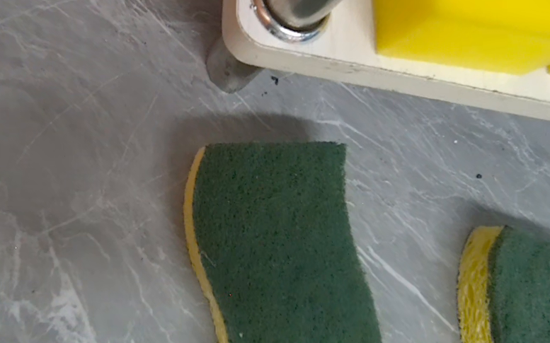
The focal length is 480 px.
- What's the range from the camera to the spot at 514,159?
- It's roughly 0.299 meters from the lens.
- What's the range from the camera to the green sponge at 284,295?
- It's roughly 0.196 meters from the lens.
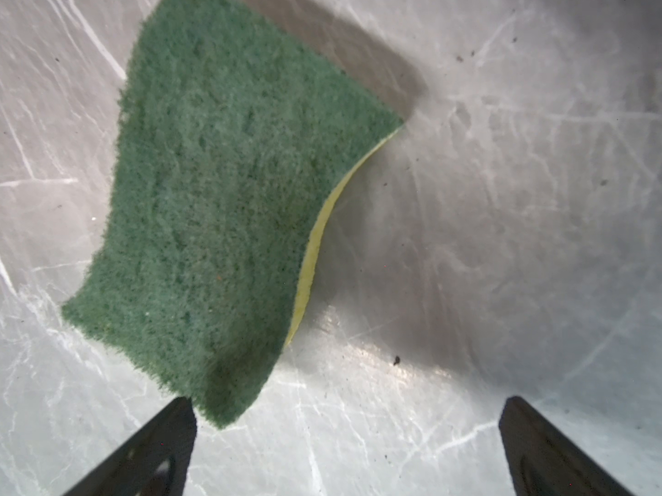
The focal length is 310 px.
- What's the range from the camera to the spot at 136,105?
- It's roughly 0.090 meters from the lens.
- What's the range from the camera to the loose green sponge at 227,209?
- It's roughly 0.090 meters from the lens.
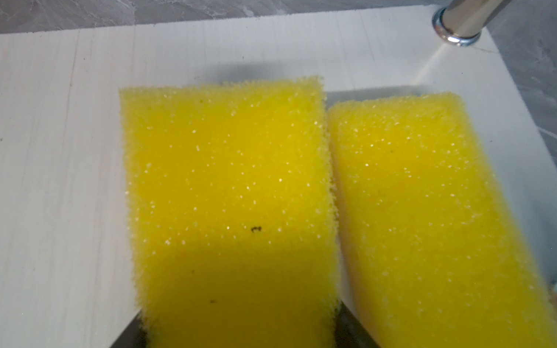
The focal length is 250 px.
- What's the range from the camera to the yellow sponge at 232,203?
- It's roughly 0.078 meters from the lens.
- What's the range from the camera to the spot at 114,105?
- It's roughly 0.131 meters from the lens.
